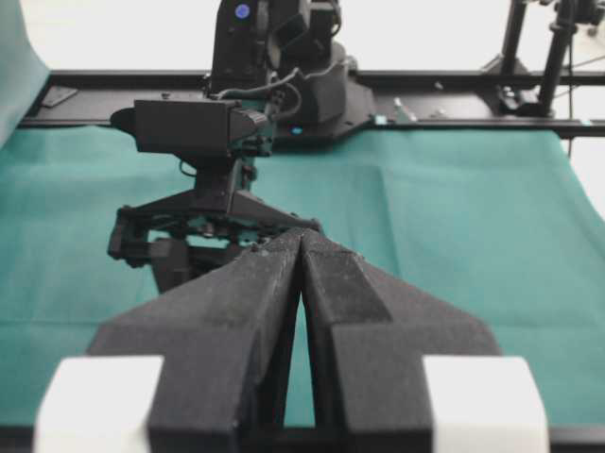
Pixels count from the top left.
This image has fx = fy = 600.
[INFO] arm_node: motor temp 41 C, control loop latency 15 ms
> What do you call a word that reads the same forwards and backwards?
A palindrome
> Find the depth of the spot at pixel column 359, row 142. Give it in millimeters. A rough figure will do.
Approximately 671 mm
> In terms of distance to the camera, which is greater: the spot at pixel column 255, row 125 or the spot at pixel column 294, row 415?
The spot at pixel column 294, row 415
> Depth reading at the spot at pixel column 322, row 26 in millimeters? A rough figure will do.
Approximately 637 mm
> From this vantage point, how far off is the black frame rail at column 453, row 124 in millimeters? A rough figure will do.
Approximately 699 mm
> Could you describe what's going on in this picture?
A dark robotic arm with a gripper reaches over a teal-green surface, with black rails running across the scene. In the foreground, dark gripper fingers with white parts at their sides point into the view. The background is bright and pale.
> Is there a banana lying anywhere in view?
No, there is no banana in view.
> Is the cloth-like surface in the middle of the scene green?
Yes, it's green.
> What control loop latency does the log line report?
15 ms
